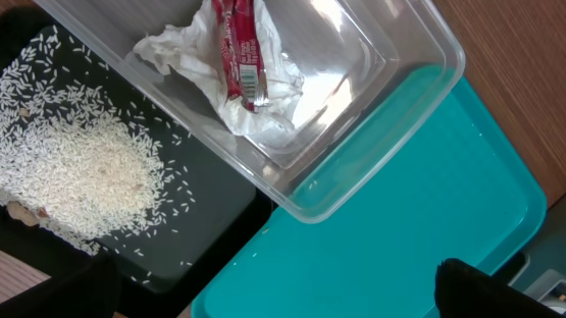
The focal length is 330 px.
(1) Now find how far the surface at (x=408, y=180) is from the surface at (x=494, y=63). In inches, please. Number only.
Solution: 6.6
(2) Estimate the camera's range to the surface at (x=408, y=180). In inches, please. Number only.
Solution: 15.7
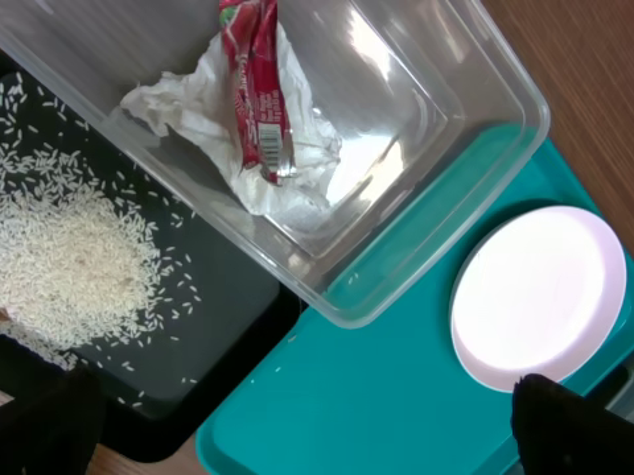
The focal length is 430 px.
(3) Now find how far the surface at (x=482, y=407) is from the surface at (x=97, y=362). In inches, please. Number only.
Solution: 14.7
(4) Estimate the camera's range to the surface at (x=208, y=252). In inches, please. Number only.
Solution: 13.3
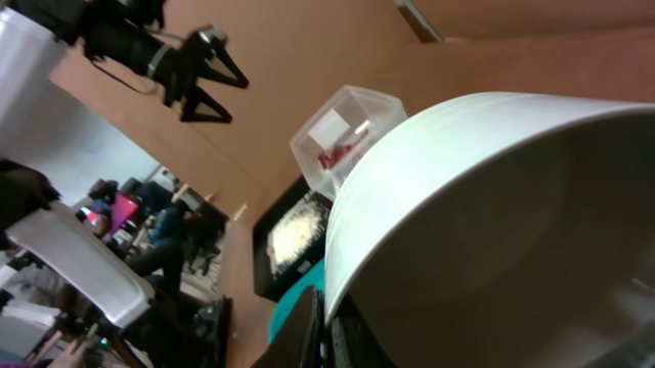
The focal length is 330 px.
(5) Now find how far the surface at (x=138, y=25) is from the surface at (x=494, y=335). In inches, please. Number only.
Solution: 20.9
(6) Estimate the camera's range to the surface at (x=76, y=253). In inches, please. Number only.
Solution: 17.7
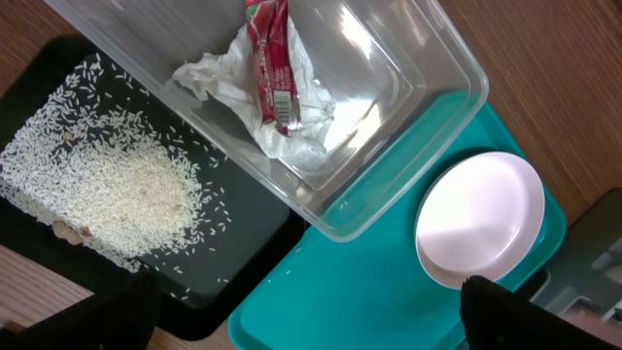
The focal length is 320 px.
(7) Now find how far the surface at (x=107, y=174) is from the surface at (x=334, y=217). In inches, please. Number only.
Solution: 9.4
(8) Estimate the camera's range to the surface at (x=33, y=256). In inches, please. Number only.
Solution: 11.8
